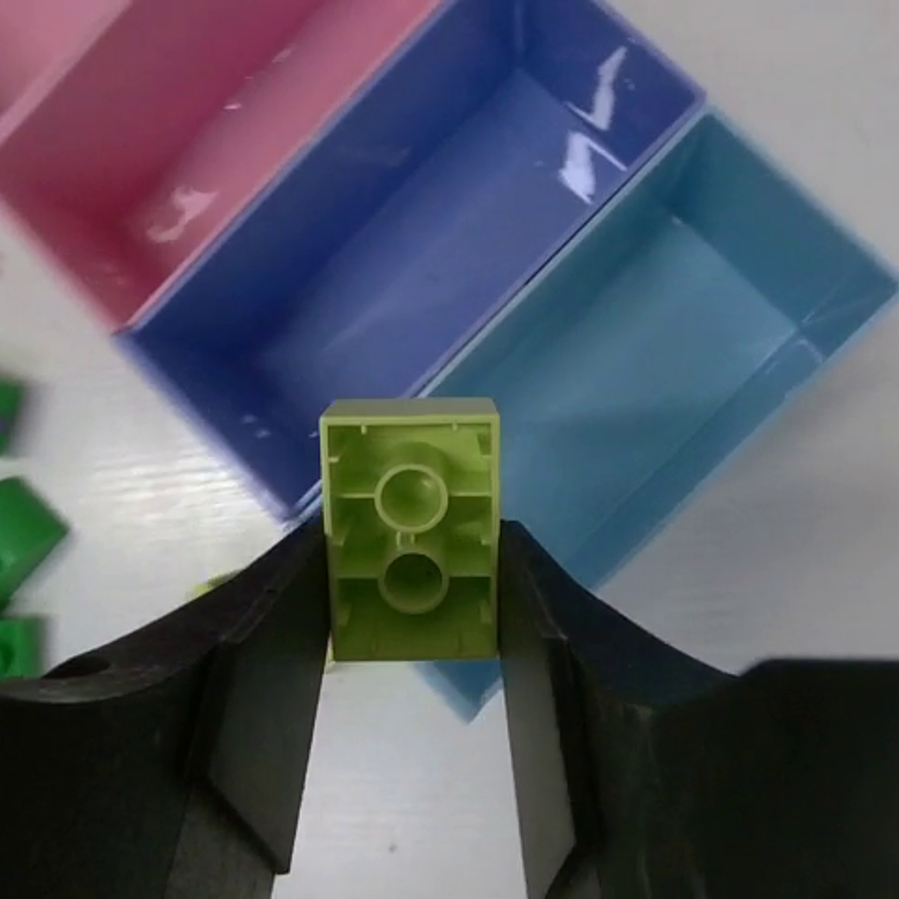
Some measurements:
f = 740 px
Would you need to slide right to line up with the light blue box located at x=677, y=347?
Yes.
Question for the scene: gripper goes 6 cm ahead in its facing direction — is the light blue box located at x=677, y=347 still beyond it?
Yes.
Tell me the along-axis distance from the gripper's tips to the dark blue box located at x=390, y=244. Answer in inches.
The forward offset of the dark blue box located at x=390, y=244 from the gripper's fingertips along the approach axis is 6.0 in.
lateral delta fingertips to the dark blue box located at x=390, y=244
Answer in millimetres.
To line the gripper up with the dark blue box located at x=390, y=244, it needs to move 15 mm left.
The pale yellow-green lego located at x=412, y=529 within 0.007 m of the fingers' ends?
No.
